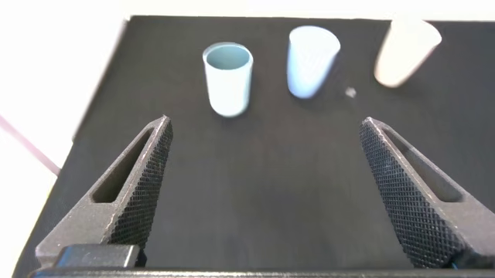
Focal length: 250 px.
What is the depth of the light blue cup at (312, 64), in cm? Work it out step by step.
Real span ≈ 11.8 cm
Edge pixels: (310, 97), (316, 26)
Span in the image = √((316 - 310)² + (97 - 26)²) = 71 px
Depth = focal length · real span / span in the image = 250 · 11.8 / 71 = 41.5 cm
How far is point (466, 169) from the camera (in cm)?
38.0
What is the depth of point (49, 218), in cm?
31.4
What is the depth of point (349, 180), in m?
0.359
